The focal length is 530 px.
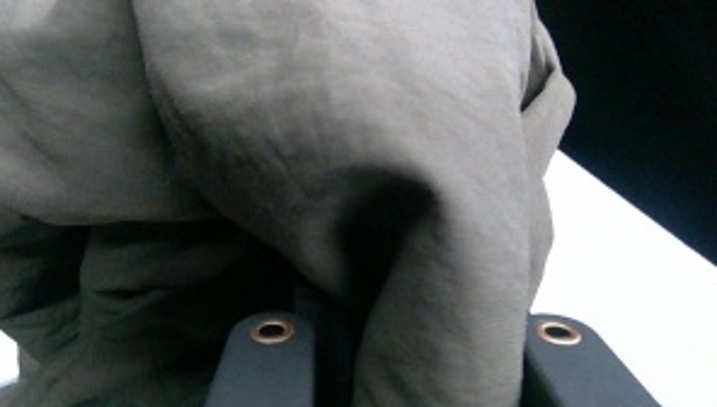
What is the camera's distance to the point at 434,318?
0.066 m

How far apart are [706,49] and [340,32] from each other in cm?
123.1

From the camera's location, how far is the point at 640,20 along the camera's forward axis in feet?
3.871

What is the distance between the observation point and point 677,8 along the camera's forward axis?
1.097m

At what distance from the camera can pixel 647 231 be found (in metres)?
0.730

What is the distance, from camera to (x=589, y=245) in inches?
26.52

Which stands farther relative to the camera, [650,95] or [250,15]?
[650,95]

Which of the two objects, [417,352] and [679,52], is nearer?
[417,352]

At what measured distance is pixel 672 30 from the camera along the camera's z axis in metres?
1.114

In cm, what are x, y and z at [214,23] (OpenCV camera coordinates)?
(-2.0, -2.5, 7.3)

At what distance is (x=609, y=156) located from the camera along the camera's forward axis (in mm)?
1265

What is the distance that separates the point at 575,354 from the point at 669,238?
0.767 meters

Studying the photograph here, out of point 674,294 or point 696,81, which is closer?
point 674,294

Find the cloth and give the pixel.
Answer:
(308, 153)

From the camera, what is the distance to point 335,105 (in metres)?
0.069

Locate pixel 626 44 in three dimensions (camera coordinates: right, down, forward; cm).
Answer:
(60.4, -35.9, 121.8)

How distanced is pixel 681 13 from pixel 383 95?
1.266 meters

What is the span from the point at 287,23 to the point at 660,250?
759 millimetres
